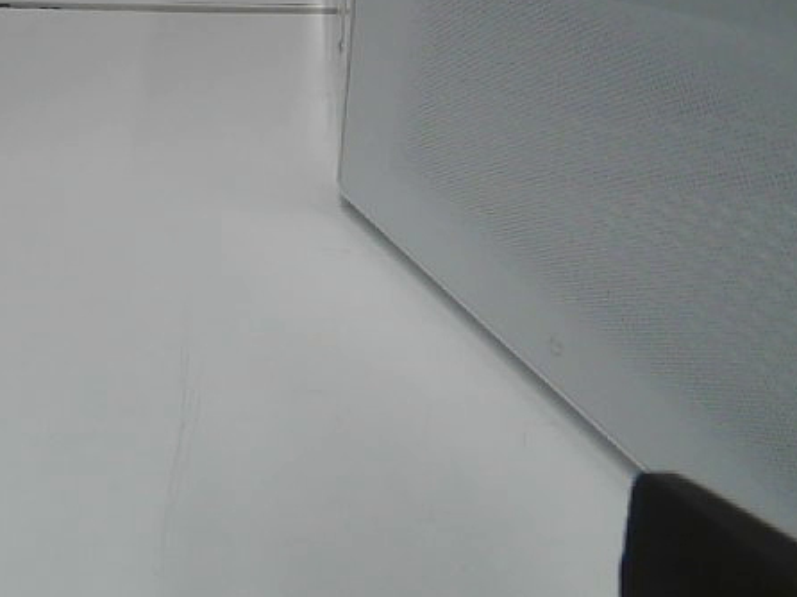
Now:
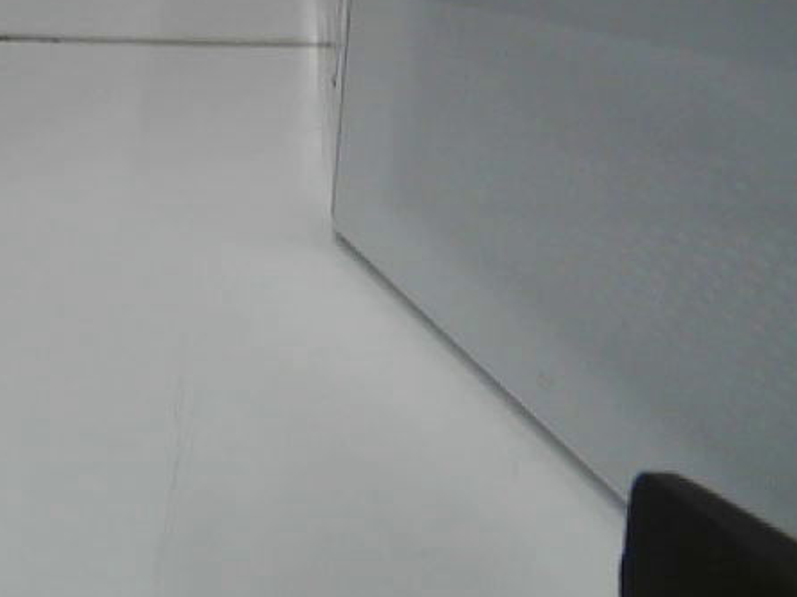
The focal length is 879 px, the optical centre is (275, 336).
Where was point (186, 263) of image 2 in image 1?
[192, 233]
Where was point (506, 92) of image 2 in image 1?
[520, 53]
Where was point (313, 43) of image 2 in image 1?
[319, 9]
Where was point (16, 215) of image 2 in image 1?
[19, 185]
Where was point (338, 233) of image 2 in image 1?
[346, 199]
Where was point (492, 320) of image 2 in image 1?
[503, 289]
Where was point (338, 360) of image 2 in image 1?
[346, 330]
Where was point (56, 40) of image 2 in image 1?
[57, 6]
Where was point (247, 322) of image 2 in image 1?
[254, 293]
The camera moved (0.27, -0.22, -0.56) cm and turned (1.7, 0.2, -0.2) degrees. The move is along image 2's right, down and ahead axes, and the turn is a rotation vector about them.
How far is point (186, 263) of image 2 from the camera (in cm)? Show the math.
Match in image 1: (192, 233)
Lens distortion: small
Without the rotation = (192, 233) rotated by (-1.7, -0.2, 0.2) degrees = (189, 259)
Shift in y = 259 - 263 = -4 px, too small to triangulate
Depth ≈ 54.6 cm
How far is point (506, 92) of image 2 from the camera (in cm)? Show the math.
Match in image 1: (520, 53)
Lens distortion: small
Without the rotation = (520, 53) rotated by (-1.7, -0.2, 0.2) degrees = (515, 83)
Shift in x = 515 - 506 = 9 px, too small to triangulate
Depth ≈ 38.0 cm
